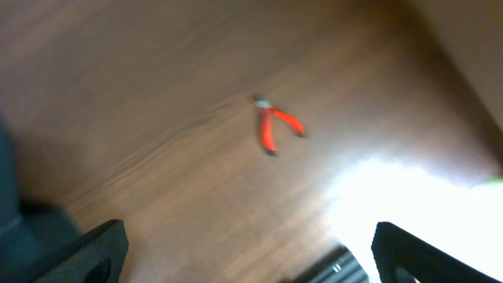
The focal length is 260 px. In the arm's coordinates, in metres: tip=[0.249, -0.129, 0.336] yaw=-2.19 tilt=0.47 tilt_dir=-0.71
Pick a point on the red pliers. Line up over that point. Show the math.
Red pliers: at (268, 110)
Going straight down, the gripper lands at: (240, 169)
Error right in the image ≈ 0.048 m
Error up in the image ≈ 0.104 m
Image right, in the arm's axes = (cos(yaw), sin(yaw)) = (cos(-2.19), sin(-2.19)) = (-0.580, -0.814)
Image up, in the arm's axes = (-sin(yaw), cos(yaw)) = (0.814, -0.580)
Move = error right × image right + error up × image up = 0.048 × (-0.580, -0.814) + 0.104 × (0.814, -0.580) = (0.057, -0.099) m
New position = tip + move = (0.249, -0.129) + (0.057, -0.099) = (0.306, -0.228) m
Length of the move = √(0.057² + (-0.099)²) = 0.114 m
Already lined up (within 0.02 m)? 0.114 ≥ 0.02, so no
